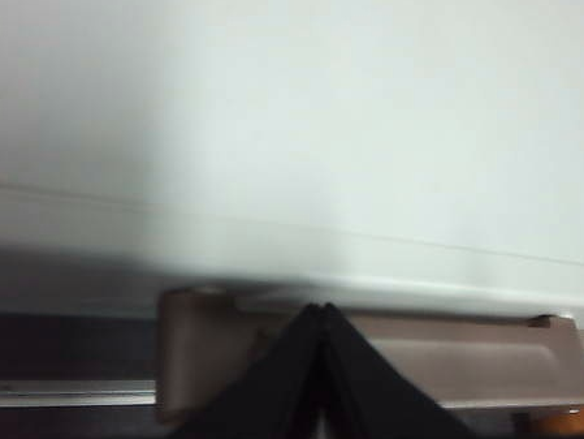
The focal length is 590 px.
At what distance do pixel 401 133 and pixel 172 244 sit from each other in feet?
0.261

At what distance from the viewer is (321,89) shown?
163 millimetres

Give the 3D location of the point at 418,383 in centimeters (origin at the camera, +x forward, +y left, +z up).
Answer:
(14.4, -3.1, -4.0)

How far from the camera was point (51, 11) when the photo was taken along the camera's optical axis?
0.135 meters

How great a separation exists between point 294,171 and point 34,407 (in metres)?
0.202

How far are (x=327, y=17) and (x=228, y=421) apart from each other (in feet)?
0.427

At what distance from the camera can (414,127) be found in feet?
0.572

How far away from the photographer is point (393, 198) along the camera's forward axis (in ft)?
0.520

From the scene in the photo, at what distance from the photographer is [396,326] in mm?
150

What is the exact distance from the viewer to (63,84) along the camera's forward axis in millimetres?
129

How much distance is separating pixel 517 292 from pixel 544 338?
1.9 centimetres

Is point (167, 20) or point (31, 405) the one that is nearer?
point (167, 20)

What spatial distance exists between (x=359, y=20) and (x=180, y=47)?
6.4 cm

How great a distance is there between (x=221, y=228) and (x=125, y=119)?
0.032 metres

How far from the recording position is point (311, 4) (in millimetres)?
176

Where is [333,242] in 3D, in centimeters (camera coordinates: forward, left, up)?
(14.3, -1.0, -0.6)

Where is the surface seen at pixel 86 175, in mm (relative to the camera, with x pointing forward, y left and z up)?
(122, 42, 9)

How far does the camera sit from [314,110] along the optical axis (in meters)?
0.159

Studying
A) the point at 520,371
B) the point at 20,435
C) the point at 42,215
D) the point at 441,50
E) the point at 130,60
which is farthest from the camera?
the point at 20,435

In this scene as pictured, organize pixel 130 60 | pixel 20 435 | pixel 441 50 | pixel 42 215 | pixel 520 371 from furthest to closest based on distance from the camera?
pixel 20 435, pixel 441 50, pixel 520 371, pixel 130 60, pixel 42 215

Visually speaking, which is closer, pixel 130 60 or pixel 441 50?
pixel 130 60

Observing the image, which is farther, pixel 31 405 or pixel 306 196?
pixel 31 405

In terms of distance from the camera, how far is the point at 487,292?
0.528ft
